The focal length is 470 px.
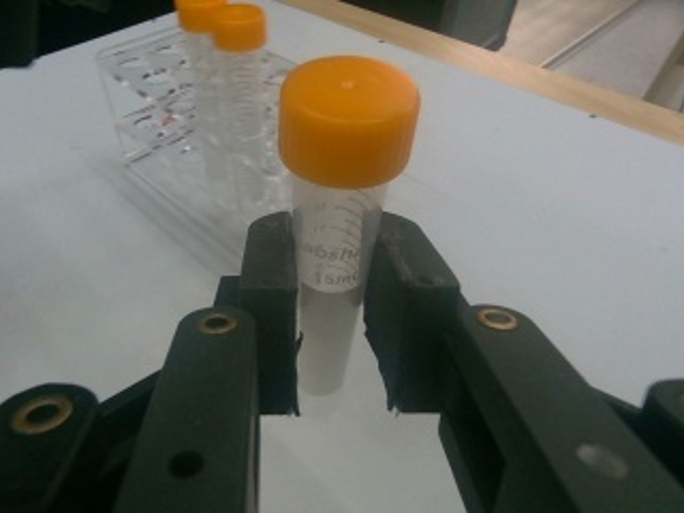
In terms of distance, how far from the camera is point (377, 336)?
0.296 feet

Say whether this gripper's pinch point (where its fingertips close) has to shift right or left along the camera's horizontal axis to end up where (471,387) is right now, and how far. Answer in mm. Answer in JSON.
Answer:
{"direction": "right", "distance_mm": 21}

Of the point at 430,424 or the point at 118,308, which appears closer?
the point at 430,424

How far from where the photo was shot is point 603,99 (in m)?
0.44

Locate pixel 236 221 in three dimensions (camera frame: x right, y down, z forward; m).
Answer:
(-0.062, -0.021, 0.267)

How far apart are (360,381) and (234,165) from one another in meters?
0.12

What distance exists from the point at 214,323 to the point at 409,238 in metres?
0.04

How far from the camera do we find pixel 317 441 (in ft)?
0.61

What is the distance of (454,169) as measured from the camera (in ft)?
1.05

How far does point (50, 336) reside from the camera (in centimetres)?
20.6

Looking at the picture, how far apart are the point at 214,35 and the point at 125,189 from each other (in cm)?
14.7

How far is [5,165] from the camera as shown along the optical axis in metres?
0.29

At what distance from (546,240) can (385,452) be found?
0.16m

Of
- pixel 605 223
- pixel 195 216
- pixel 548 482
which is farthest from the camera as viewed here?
pixel 605 223

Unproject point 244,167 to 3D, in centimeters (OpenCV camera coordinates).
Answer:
(-4.5, -4.1, 21.0)

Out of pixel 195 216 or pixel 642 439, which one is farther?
pixel 195 216

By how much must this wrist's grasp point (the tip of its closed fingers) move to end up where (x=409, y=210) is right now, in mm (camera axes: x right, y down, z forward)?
(42, -34, 175)

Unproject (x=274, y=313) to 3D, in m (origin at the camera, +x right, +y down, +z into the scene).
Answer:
(-0.011, 0.009, 0.075)

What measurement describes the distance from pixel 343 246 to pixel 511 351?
29mm

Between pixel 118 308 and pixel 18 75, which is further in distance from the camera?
pixel 18 75

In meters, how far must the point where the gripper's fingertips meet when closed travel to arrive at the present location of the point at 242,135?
0.12

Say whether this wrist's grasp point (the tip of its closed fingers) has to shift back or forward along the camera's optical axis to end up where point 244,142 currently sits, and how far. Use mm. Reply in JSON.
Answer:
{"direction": "forward", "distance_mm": 91}

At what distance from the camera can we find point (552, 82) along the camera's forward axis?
0.46m

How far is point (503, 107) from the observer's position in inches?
14.87

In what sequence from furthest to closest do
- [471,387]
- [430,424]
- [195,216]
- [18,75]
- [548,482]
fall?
[18,75] → [195,216] → [430,424] → [471,387] → [548,482]

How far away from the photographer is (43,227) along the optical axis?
25.2cm

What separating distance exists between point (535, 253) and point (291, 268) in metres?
0.22
